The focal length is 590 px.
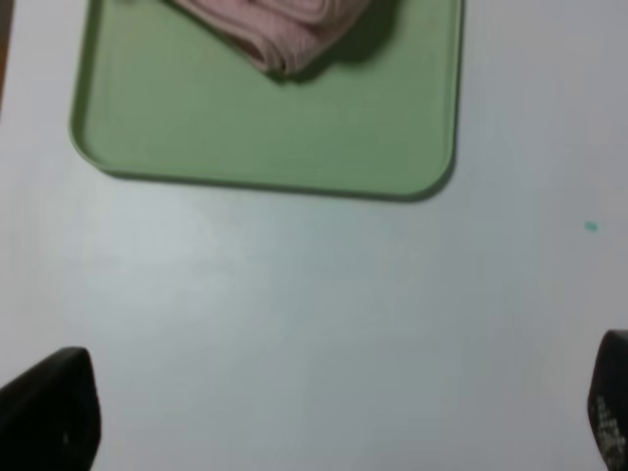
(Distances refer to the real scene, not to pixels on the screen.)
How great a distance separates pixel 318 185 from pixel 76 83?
18.0cm

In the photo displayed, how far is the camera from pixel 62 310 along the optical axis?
0.389 meters

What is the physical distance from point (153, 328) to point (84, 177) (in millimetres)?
113

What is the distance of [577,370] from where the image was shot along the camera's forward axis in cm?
10.3

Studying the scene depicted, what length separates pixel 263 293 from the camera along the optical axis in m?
0.388

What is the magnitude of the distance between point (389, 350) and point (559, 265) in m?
0.124

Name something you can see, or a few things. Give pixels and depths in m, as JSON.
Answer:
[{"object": "tray", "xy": [264, 128], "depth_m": 0.403}]

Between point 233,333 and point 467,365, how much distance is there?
151 millimetres

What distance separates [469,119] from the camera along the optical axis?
40.3 cm

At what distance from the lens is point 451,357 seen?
1.242 feet

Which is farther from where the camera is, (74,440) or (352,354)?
(352,354)

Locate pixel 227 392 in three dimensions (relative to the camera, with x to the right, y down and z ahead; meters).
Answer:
(-0.058, 0.097, 0.378)

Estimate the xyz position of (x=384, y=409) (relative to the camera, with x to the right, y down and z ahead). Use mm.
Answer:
(41, 107, 374)

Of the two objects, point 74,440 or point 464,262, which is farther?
point 464,262

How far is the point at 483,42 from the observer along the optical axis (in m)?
0.411

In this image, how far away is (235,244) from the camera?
394 millimetres

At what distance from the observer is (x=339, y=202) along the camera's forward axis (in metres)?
0.396

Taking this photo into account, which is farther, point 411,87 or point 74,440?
point 411,87
